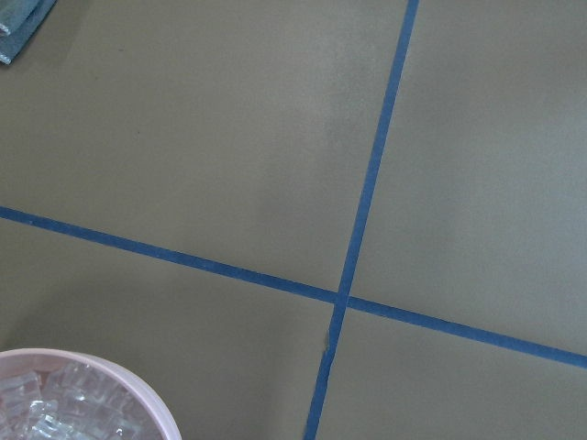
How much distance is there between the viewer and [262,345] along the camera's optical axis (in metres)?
0.362

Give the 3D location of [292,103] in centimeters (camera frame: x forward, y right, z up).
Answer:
(39.8, -0.2, 10.9)

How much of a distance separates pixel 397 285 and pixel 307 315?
0.082 m

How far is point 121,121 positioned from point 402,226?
0.278 m

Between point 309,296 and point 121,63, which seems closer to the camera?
point 309,296

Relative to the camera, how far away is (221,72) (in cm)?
40.5

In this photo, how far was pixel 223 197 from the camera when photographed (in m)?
0.385

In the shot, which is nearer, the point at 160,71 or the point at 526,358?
the point at 526,358

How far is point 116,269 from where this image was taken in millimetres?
376

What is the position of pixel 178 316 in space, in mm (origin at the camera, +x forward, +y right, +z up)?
(368, -101, -85)

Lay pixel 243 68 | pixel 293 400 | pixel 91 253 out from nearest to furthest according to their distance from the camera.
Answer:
pixel 293 400
pixel 91 253
pixel 243 68

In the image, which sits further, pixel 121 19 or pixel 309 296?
pixel 121 19

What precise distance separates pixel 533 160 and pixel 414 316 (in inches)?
7.04

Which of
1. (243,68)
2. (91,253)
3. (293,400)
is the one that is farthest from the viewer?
(243,68)

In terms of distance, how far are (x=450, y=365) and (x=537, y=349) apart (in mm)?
74

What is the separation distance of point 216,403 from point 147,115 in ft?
0.877

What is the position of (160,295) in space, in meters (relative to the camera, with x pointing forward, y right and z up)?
(0.371, -0.117, -0.067)

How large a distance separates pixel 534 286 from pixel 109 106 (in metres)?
0.418

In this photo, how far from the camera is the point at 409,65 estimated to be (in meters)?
0.402

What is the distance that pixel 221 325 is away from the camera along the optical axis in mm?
366

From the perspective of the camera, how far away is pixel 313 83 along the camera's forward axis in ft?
1.315

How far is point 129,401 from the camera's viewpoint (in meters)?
0.309

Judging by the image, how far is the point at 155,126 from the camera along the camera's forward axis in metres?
0.398
